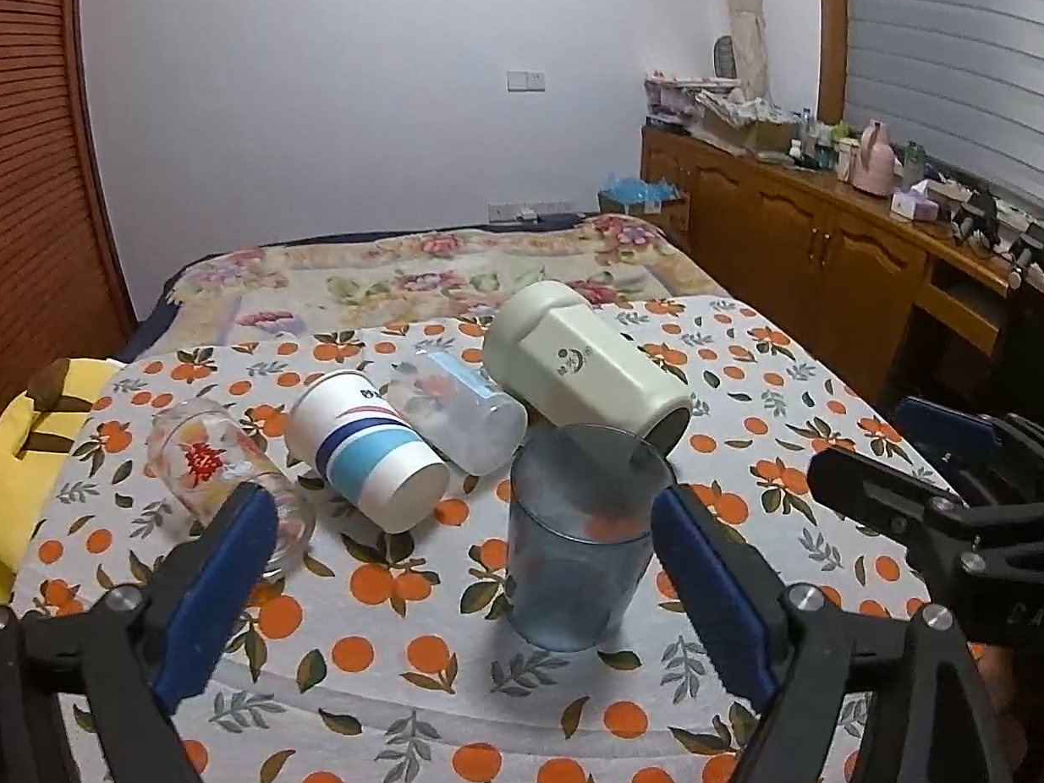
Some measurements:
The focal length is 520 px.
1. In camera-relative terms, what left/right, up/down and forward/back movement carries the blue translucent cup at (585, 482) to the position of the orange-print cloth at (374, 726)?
Left 8.9 cm, down 11.8 cm, back 1.0 cm
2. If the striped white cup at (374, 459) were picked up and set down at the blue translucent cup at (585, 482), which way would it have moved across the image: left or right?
Right
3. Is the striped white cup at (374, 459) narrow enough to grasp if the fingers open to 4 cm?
No
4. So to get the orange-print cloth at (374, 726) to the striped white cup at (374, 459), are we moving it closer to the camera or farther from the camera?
Farther
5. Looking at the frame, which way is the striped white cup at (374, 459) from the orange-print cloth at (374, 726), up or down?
Up
